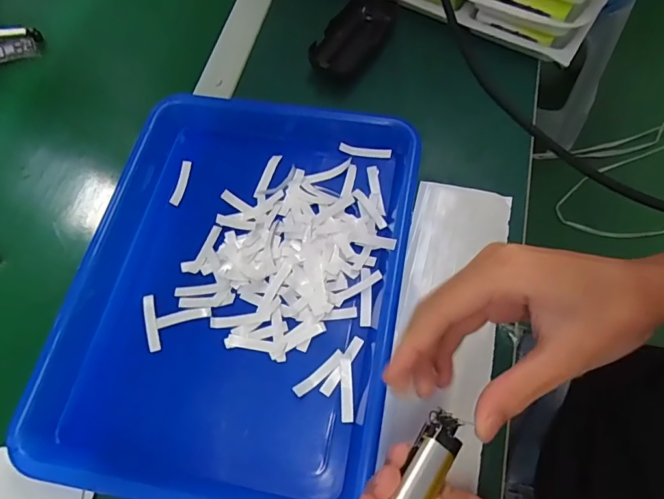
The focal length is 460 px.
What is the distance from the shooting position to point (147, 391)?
337 millimetres

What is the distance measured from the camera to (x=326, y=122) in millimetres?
416

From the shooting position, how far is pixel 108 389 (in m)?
0.339

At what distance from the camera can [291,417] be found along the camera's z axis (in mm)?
325

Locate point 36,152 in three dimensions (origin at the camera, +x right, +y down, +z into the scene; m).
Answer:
(-0.458, -0.149, 0.722)

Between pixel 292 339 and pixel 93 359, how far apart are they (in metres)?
0.159

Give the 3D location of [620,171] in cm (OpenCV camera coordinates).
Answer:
(86.1, -23.2, 135.8)

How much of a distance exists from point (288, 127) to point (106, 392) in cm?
26.7

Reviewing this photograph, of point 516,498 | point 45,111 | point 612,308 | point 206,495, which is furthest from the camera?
point 45,111

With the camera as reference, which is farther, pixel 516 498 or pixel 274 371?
pixel 516 498

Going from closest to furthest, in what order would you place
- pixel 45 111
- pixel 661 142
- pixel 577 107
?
pixel 45 111
pixel 577 107
pixel 661 142

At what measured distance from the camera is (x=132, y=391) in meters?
0.337

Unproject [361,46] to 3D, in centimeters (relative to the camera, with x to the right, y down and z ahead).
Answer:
(3.2, -21.5, 49.5)

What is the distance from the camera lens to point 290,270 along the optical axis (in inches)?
14.41

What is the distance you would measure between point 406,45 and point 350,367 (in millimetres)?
348

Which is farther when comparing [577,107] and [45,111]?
[577,107]

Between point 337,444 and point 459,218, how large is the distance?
0.680 ft

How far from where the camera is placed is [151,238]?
396 mm

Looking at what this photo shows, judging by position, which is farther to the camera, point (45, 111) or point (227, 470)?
point (45, 111)

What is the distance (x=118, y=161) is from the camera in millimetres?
796

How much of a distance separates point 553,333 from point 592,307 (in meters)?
0.023

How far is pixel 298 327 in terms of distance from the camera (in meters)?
0.349
